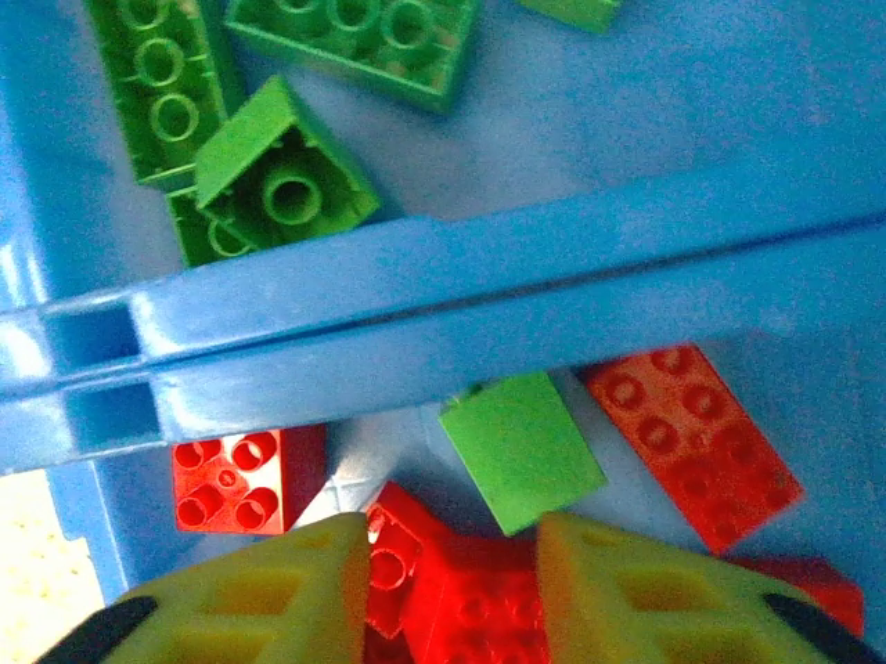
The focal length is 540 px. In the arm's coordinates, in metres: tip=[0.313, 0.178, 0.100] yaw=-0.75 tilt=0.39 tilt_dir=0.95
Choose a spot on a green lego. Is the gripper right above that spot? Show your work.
Green lego: at (518, 441)
Going straight down, the gripper lands at: (462, 451)
Offset right in the image ≈ 0.015 m
Offset up in the image ≈ 0.003 m
Image right, in the arm's axes = (cos(yaw), sin(yaw)) = (cos(-0.75), sin(-0.75)) = (0.732, -0.682)
Image up, in the arm's axes = (-sin(yaw), cos(yaw)) = (0.682, 0.732)
Move = offset right * image right + offset up * image up = 0.015 * (0.732, -0.682) + 0.003 * (0.682, 0.732) = (0.013, -0.008) m
Goal = tip + move = (0.313, 0.178) + (0.013, -0.008) = (0.326, 0.170) m
Distance to move = sqrt(0.013^2 + (-0.008)^2) = 0.015 m
Lined up (within 0.02 m)? 0.015 < 0.02, so yes
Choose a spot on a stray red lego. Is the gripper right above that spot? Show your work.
Stray red lego: at (838, 595)
Going straight down, the gripper lands at: (462, 451)
Offset right in the image ≈ 0.112 m
Offset up in the image ≈ -0.049 m
Image right, in the arm's axes = (cos(yaw), sin(yaw)) = (cos(-0.75), sin(-0.75)) = (0.732, -0.682)
Image up, in the arm's axes = (-sin(yaw), cos(yaw)) = (0.682, 0.732)
Move = offset right * image right + offset up * image up = 0.112 * (0.732, -0.682) + (-0.049) * (0.682, 0.732) = (0.049, -0.112) m
Goal = tip + move = (0.313, 0.178) + (0.049, -0.112) = (0.362, 0.066) m
Distance to move = sqrt(0.049^2 + (-0.112)^2) = 0.122 m
Lined up (within 0.02 m)? 0.122 >= 0.02, so no
